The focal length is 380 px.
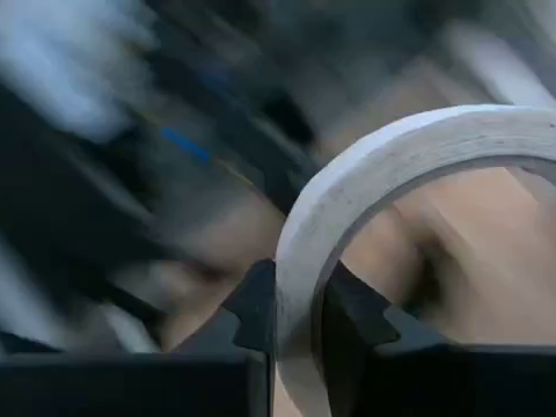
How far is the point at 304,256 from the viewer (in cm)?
9.0

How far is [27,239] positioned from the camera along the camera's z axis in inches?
22.42

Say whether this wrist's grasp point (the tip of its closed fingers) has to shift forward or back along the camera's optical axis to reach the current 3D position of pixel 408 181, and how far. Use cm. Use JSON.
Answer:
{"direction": "back", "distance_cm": 2.2}

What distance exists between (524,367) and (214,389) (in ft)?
0.095

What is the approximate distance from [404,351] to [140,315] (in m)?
0.710

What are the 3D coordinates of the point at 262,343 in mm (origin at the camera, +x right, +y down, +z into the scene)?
(-3, 22, 61)

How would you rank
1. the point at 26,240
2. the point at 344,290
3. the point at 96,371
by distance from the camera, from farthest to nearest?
1. the point at 26,240
2. the point at 344,290
3. the point at 96,371

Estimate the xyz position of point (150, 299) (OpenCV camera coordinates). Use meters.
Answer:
(-0.242, 0.172, 0.695)

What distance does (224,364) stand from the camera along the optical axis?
0.113ft

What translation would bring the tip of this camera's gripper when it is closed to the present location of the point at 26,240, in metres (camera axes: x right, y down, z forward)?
(-0.403, 0.032, 0.459)

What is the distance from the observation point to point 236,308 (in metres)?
0.072

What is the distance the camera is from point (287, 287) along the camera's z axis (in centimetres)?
9.2

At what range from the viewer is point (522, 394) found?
36 mm

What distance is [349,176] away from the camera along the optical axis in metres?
0.087

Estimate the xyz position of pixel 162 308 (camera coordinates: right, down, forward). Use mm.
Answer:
(-220, 191, 704)

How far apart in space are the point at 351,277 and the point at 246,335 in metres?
0.036

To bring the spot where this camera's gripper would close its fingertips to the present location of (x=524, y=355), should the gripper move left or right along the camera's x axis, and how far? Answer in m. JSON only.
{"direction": "right", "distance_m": 0.018}

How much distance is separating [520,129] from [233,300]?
75 mm

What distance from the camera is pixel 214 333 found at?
0.063m

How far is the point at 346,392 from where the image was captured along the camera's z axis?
70mm

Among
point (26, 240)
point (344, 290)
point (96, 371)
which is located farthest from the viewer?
point (26, 240)

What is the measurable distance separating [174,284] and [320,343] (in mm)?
671

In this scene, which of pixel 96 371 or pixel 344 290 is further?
pixel 344 290

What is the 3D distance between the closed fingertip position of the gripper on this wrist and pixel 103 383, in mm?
79

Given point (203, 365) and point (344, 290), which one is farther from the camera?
point (344, 290)

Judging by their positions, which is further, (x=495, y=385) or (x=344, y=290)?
(x=344, y=290)
